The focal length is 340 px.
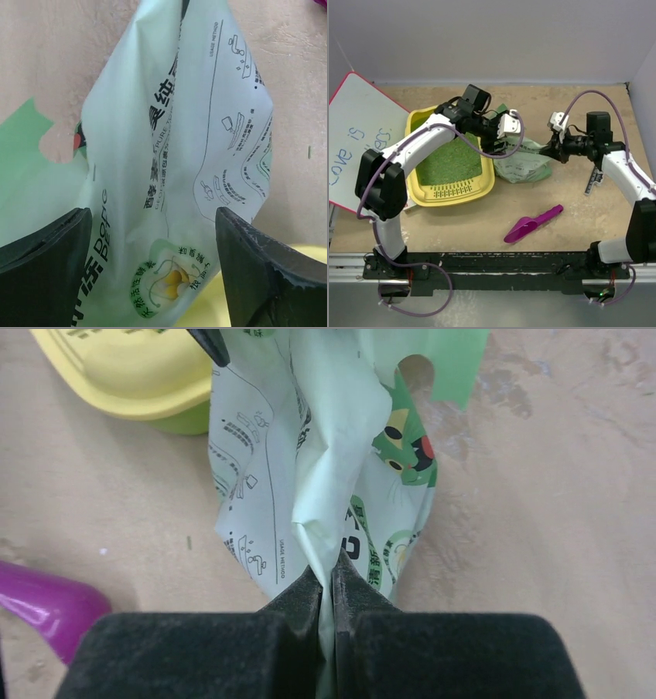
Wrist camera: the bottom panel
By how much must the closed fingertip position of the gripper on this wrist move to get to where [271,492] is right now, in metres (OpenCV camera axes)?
(-0.031, -0.029, 0.025)

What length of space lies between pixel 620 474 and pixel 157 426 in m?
0.42

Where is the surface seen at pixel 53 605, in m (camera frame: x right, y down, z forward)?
(-0.201, 0.062, 0.237)

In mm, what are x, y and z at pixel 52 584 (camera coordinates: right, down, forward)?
(-210, 49, 247)

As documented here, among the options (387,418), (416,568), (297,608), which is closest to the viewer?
(297,608)

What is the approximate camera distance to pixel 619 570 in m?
0.29

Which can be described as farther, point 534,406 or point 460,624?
point 534,406

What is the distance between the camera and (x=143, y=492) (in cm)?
30.9

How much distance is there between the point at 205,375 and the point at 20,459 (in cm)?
23.0

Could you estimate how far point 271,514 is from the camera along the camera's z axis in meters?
0.17

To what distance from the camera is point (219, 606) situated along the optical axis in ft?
0.94

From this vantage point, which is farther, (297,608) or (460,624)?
(297,608)

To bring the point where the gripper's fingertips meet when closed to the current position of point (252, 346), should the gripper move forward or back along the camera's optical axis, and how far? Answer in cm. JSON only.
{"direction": "forward", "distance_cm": 3.0}

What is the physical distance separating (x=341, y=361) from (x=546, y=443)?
0.28 meters

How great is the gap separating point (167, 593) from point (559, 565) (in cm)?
34.3

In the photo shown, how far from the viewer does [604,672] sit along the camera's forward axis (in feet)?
0.90

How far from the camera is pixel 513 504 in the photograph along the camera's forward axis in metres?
0.31

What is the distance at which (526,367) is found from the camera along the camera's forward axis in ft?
1.13

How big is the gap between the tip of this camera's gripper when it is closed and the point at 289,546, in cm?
2.7

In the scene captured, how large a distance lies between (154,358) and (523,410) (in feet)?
1.07

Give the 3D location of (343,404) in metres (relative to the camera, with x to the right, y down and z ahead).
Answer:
(0.003, -0.043, 0.125)

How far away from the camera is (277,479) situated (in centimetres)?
17.4

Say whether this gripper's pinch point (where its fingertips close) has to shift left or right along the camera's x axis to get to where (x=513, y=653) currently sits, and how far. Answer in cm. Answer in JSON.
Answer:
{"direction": "right", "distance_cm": 1.9}

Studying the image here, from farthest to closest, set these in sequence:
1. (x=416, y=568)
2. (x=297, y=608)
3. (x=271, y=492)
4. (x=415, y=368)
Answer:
(x=415, y=368)
(x=416, y=568)
(x=271, y=492)
(x=297, y=608)

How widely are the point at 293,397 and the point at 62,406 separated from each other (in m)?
0.29

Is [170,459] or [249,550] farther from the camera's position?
[170,459]

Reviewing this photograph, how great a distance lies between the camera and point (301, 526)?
10.7 centimetres
